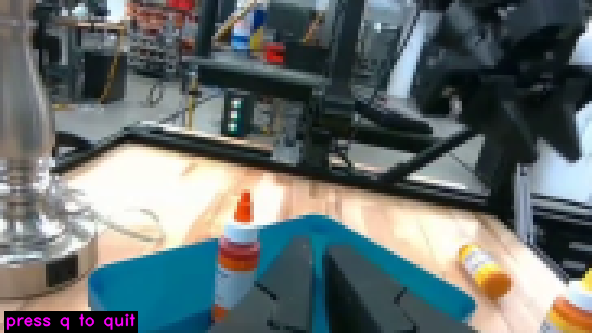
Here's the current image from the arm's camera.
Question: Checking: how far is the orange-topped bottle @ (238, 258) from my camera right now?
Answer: About 32.3 cm

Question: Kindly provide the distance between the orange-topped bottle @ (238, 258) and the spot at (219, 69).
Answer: About 151.5 cm

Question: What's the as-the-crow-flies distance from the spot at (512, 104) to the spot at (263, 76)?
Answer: About 143.6 cm

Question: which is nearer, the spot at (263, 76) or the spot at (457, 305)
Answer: The spot at (457, 305)

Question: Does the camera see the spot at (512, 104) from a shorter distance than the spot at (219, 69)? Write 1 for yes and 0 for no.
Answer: 1

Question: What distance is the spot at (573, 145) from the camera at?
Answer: About 36.3 cm

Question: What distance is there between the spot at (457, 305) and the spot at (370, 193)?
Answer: About 53.4 cm

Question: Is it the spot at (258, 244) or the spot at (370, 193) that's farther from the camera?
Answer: The spot at (370, 193)

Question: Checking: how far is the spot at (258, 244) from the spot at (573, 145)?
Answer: About 29.7 cm

